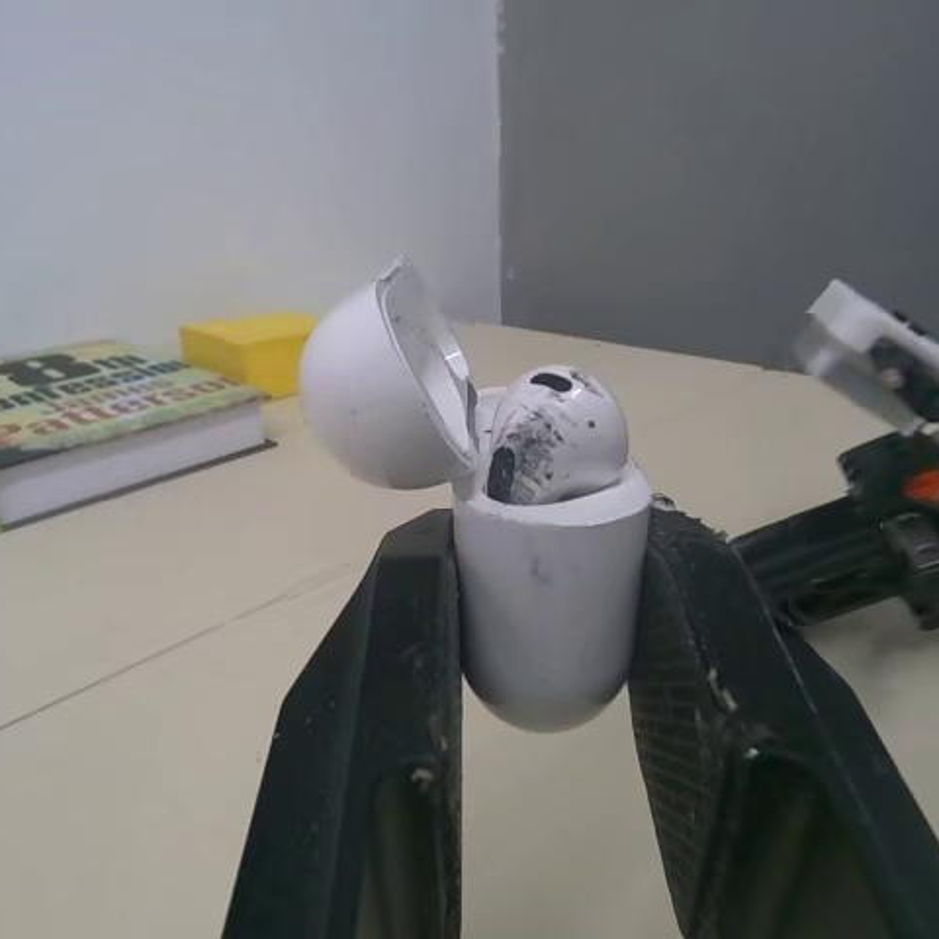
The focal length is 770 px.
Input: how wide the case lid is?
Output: I'd say 1.7 cm.
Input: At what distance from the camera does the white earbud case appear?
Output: About 7.4 cm from the camera.
